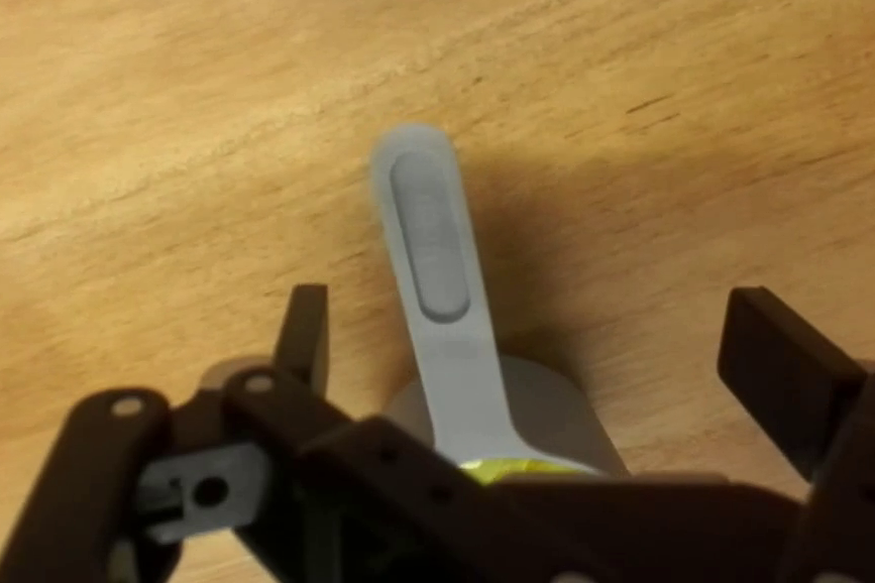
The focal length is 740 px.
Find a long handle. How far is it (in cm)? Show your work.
Location: (418, 191)
Edges: (401, 300), (483, 282)
Apparent span = √((483 − 401)² + (300 − 282)²) = 84 px
Real span ≈ 1.9 cm
Distance from the camera = focal length × real span / apparent span = 740 × 1.9 / 84 = 16.7 cm
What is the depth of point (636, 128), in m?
0.210
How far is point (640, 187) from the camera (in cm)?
21.7
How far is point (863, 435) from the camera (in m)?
0.095
